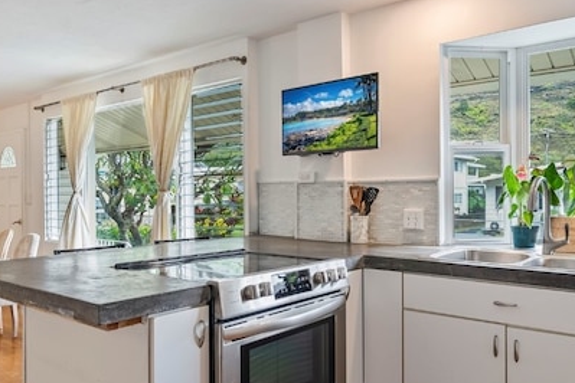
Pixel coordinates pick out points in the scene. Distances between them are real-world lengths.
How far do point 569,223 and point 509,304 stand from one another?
29.4 inches

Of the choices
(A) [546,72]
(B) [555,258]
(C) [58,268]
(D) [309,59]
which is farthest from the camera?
(D) [309,59]

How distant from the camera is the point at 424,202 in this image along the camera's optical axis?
2760 millimetres

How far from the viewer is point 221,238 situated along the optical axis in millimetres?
3509

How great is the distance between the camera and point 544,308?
5.88 feet

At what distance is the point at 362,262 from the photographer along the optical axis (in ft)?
7.55

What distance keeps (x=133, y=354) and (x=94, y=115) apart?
12.6 ft

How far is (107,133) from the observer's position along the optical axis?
4845 mm

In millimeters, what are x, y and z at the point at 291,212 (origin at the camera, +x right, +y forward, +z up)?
(30, 3277, -142)

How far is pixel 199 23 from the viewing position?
3313mm

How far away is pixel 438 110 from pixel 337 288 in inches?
49.3

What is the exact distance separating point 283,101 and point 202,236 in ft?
4.26

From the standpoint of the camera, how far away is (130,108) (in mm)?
4611

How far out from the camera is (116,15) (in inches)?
124

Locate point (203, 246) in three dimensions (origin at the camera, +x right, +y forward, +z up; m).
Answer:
(-0.46, 2.75, -0.31)

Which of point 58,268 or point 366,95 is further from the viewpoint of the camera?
point 366,95

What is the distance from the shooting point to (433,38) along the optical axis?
276 cm

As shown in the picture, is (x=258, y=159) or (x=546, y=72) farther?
(x=258, y=159)

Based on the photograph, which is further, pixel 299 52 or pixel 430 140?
pixel 299 52

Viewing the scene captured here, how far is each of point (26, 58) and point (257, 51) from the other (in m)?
1.95

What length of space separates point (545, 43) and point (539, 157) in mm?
618

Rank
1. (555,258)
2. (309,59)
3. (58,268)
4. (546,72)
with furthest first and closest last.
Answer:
1. (309,59)
2. (546,72)
3. (555,258)
4. (58,268)

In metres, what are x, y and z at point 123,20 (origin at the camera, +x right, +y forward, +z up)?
(-1.04, 3.26, 1.07)
